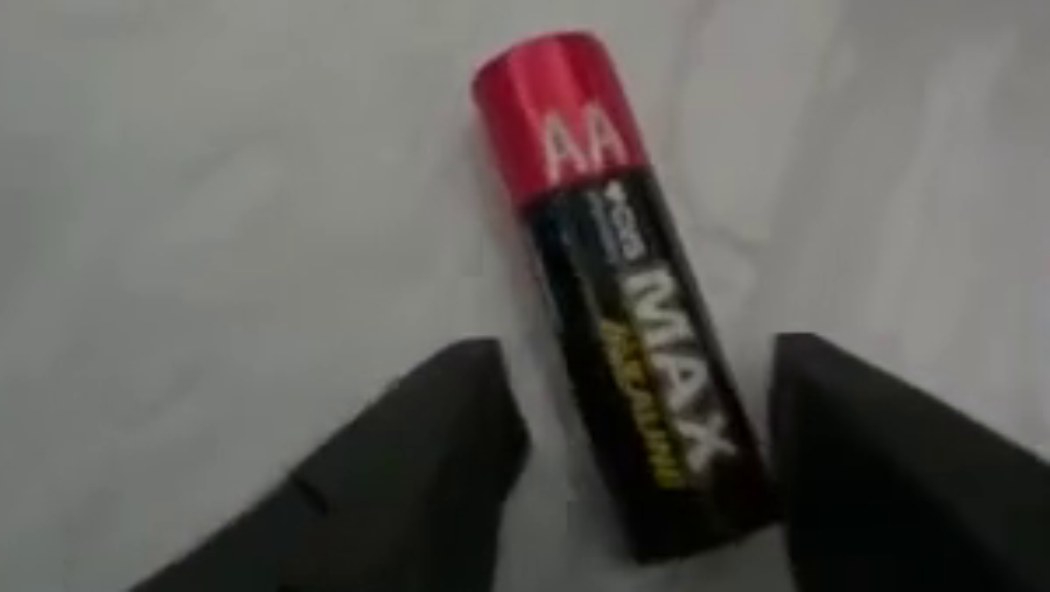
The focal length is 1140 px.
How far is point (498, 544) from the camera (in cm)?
10.7
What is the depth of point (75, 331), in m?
0.109
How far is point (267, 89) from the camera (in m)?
0.119
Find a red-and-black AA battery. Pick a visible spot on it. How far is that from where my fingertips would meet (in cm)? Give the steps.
Where the fingertips would meet: pixel (623, 387), depth ≈ 11.0 cm
Red-and-black AA battery: pixel (645, 369), depth ≈ 9.9 cm
Ahead = object depth - fingertip depth = 9.9 - 11.0 = -1.1 cm
Right of the fingertips ≈ 0.1 cm
Down from the fingertips ≈ -0.3 cm
Distance = √(ahead² + right² + down²) = √((-1.1)² + 0.1² + (-0.3)²) = 1.1 cm
